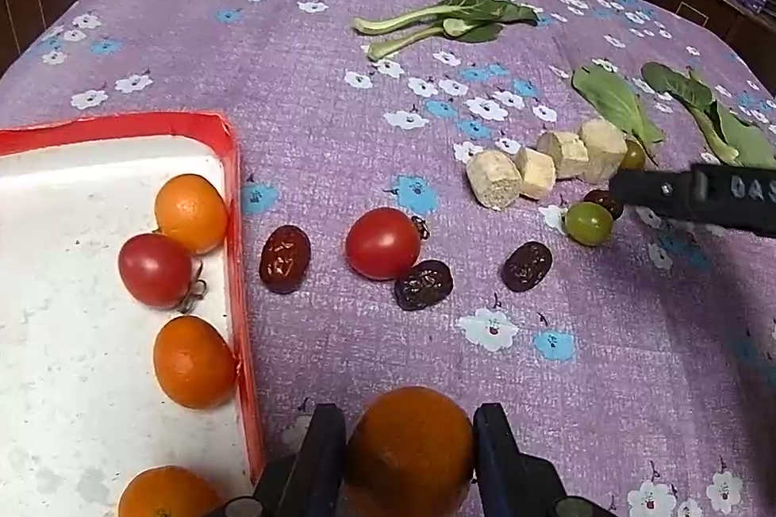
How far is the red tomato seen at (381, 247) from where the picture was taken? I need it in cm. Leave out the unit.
20.8

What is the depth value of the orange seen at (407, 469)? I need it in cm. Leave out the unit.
10.4

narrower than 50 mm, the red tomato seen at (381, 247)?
Yes.

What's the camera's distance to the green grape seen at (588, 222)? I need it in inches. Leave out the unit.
9.9

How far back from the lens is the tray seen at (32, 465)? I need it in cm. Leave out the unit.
13.8

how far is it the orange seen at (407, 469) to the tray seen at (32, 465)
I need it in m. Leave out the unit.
0.149

